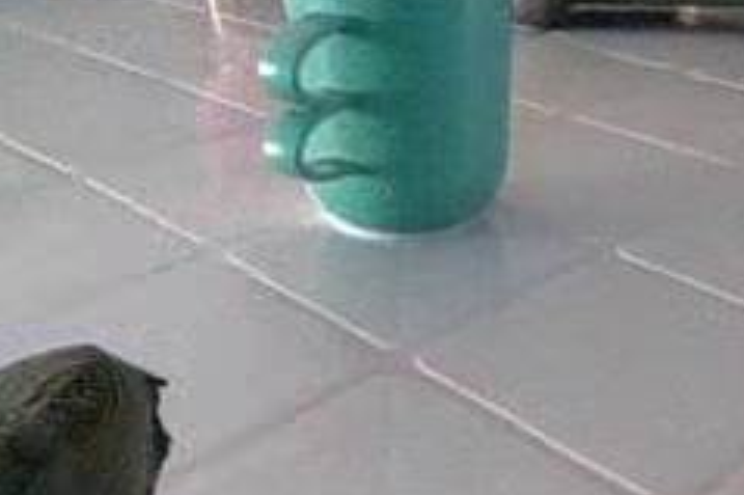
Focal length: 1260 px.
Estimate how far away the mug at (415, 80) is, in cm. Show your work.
Physical size ~ 8.8 cm
Edges: (263, 80), (512, 80)
Apparent size = 512 - 263 = 249 px
Distance = focal length * physical size / apparent size = 1260 * 8.8 / 249 = 44.5 cm
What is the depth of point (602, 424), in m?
0.338
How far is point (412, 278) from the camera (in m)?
0.423
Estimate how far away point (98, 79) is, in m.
0.666
